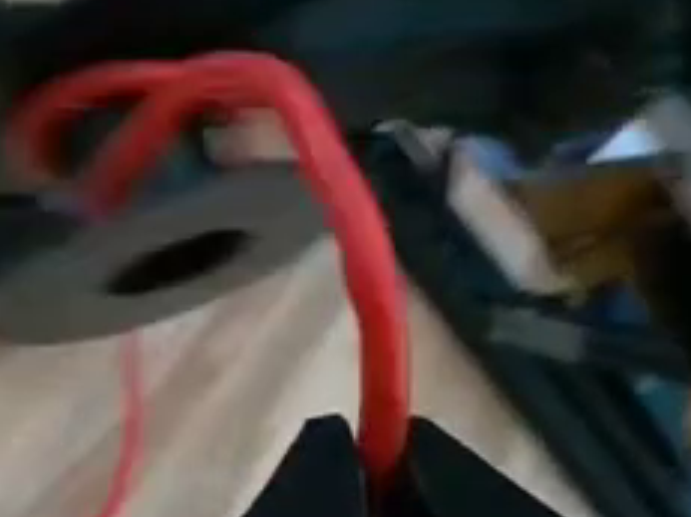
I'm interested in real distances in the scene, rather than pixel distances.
> Measure the straight-line distance from the spot at [551, 470] to the spot at [142, 16].
~46.8cm
> Measure the straight-line distance from the spot at [7, 452] to the spot at [501, 357].
~31.6cm
> Measure the straight-line distance from the spot at [342, 49] to the spot at [19, 43].
~5.3cm
> does the camera sit more than 29cm from the spot at [19, 43]
no
